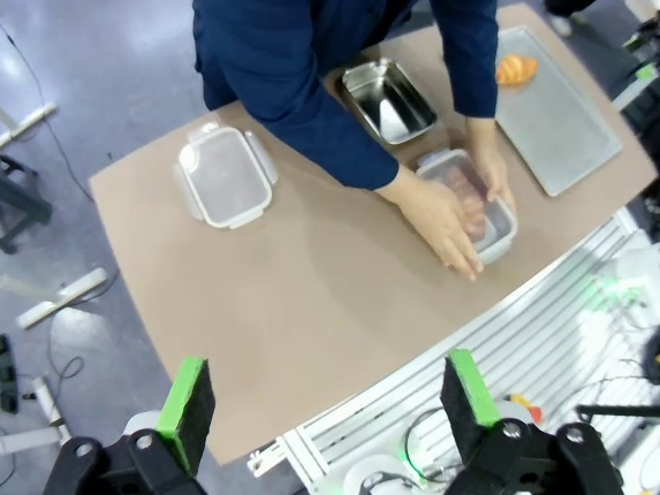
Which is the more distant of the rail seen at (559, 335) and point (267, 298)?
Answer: the rail seen at (559, 335)
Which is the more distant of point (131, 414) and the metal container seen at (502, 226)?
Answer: point (131, 414)
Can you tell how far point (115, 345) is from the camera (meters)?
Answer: approximately 1.520 meters
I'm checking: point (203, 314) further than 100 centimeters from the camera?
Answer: no
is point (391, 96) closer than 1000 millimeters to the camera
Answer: yes
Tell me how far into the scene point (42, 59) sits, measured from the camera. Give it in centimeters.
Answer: approximately 183.1 centimeters
